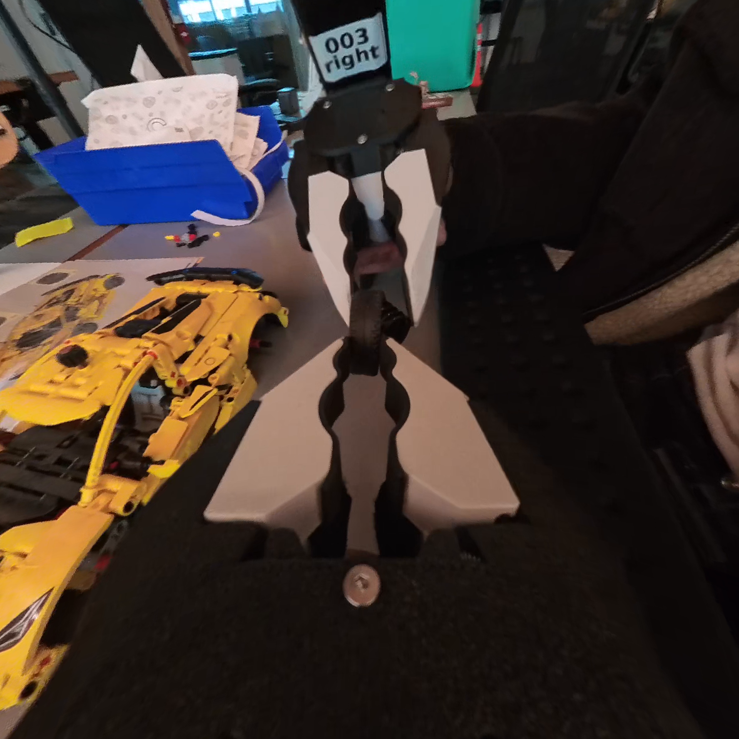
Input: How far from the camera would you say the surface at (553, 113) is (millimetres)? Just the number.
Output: 233
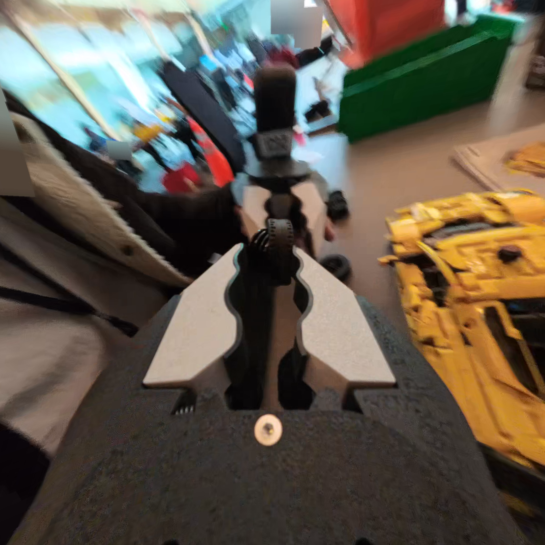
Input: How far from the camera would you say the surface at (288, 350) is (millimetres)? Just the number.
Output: 251
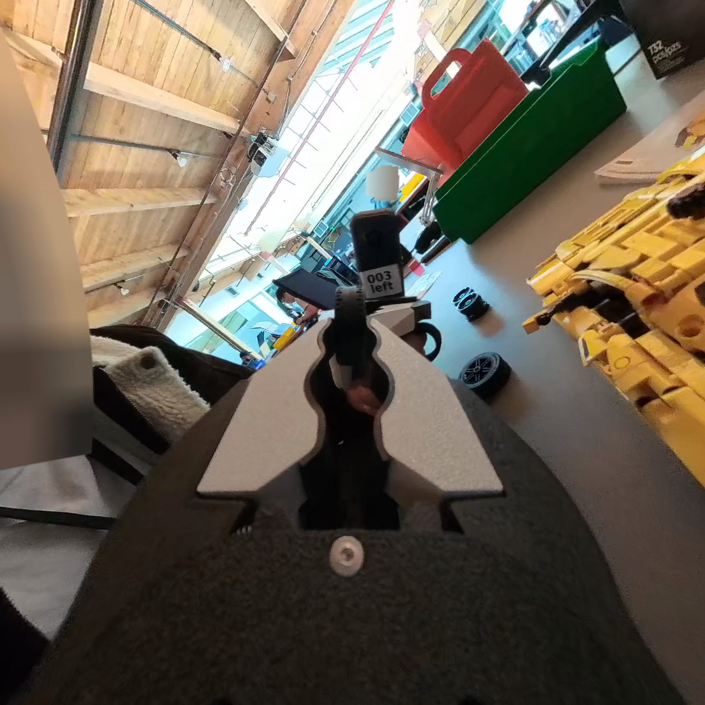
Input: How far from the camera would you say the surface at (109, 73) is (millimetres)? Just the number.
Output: 2554
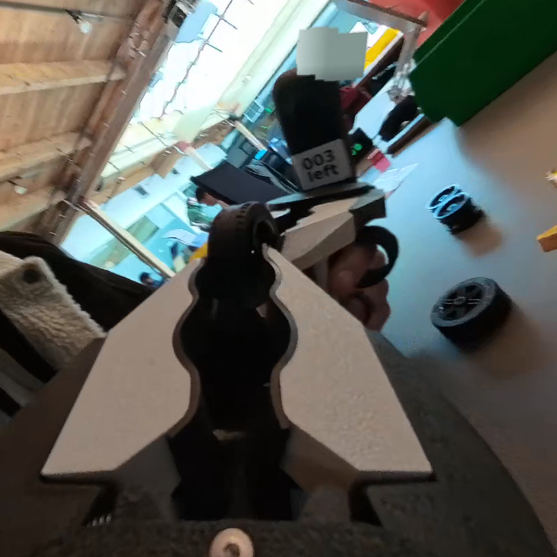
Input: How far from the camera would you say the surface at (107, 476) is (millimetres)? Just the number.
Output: 58
